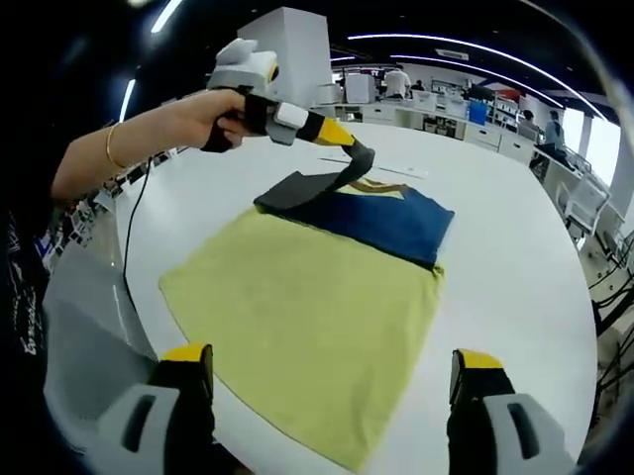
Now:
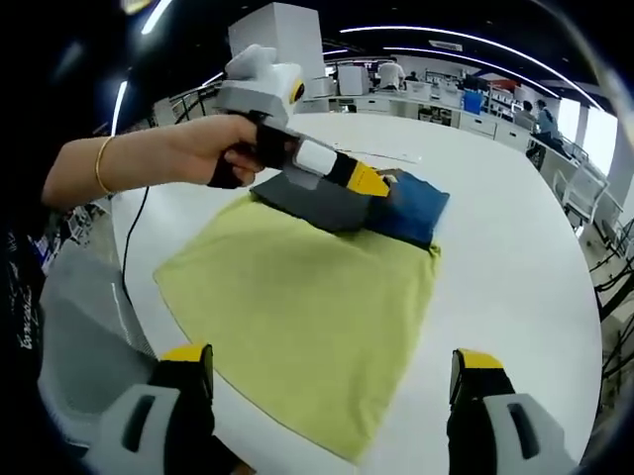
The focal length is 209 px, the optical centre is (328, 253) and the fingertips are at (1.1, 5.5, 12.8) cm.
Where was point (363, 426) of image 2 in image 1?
[364, 437]
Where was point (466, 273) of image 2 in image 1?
[467, 293]
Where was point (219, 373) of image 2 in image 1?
[221, 380]
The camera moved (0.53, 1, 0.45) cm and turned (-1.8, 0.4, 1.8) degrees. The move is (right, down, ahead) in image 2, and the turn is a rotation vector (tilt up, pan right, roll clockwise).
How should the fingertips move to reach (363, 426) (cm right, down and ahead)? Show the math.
In image 1: (364, 437)
Lens distortion: too large to triangulate
Depth ~ 11.8 cm
Right of the camera ~ 2.7 cm
Down from the camera ~ 13.3 cm
From the fingertips = (right, down, depth) - fingertips = (2.7, 13.3, 11.8) - (1.1, 5.5, 12.8) = (1.6, 7.8, -1.0) cm
Between the fingers? no
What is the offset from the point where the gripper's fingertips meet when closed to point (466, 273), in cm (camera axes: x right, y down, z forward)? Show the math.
In image 1: (467, 293)
Lens distortion: too large to triangulate
Depth ~ 20.3 cm
Right of the camera ~ 15.8 cm
Down from the camera ~ 2.3 cm
From the fingertips = (right, down, depth) - fingertips = (15.8, 2.3, 20.3) - (1.1, 5.5, 12.8) = (14.7, -3.2, 7.5) cm
Between the fingers? no
